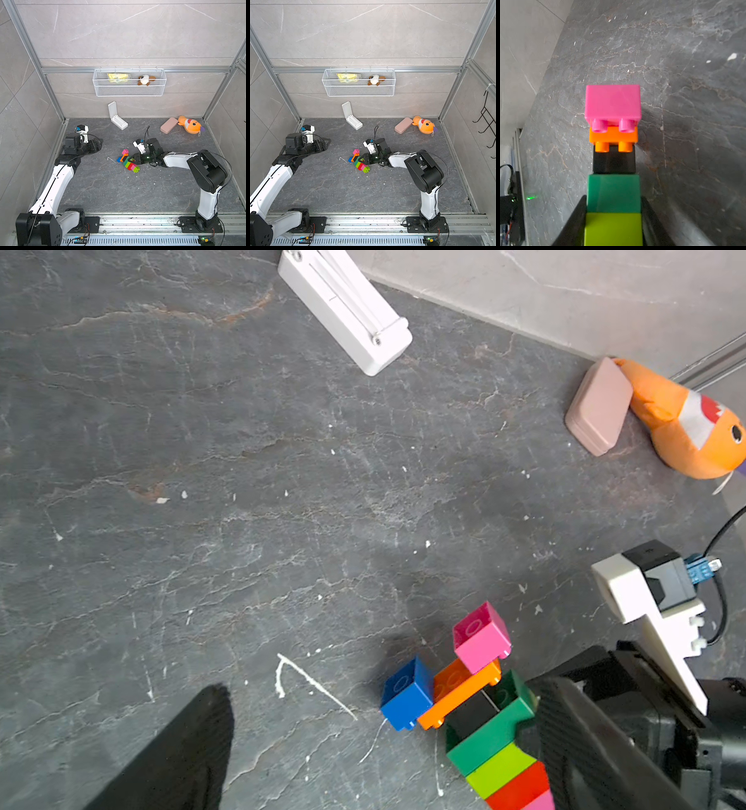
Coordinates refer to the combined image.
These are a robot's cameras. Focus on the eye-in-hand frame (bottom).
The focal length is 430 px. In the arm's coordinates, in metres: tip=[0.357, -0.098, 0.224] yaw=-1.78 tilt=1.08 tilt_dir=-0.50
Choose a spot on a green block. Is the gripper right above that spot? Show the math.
Green block: pixel (494, 743)
Where the gripper would land: (221, 729)
Gap right in the image ≈ 0.165 m
Gap up in the image ≈ -0.006 m
Image right, in the arm's axes = (cos(yaw), sin(yaw)) = (cos(-1.78), sin(-1.78)) = (-0.208, -0.978)
Image up, in the arm's axes = (-sin(yaw), cos(yaw)) = (0.978, -0.208)
Move = gap right × image right + gap up × image up = 0.165 × (-0.208, -0.978) + (-0.006) × (0.978, -0.208) = (-0.040, -0.160) m
Target = tip + move = (0.357, -0.098) + (-0.040, -0.160) = (0.317, -0.258) m
Length of the move = √((-0.040)² + (-0.160)²) = 0.165 m
Lined up (within 0.02 m)? 0.165 ≥ 0.02, so no
